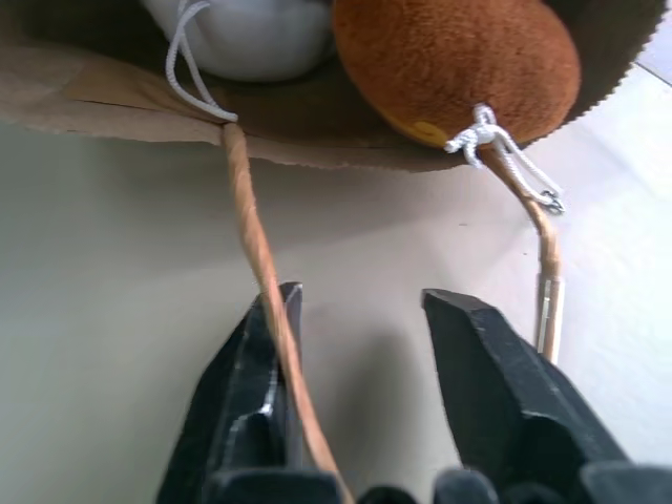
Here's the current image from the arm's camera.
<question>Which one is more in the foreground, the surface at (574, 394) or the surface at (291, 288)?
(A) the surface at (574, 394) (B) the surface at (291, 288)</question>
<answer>A</answer>
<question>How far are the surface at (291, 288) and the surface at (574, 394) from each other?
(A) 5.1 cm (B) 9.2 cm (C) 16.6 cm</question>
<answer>A</answer>
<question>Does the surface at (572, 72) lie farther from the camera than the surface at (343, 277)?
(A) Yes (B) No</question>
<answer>B</answer>
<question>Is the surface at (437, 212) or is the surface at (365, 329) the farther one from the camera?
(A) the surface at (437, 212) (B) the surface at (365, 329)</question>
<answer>A</answer>
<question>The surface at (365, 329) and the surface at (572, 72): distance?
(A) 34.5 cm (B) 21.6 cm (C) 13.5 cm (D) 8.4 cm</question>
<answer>D</answer>
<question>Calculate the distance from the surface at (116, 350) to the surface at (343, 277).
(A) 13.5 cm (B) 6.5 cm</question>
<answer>B</answer>
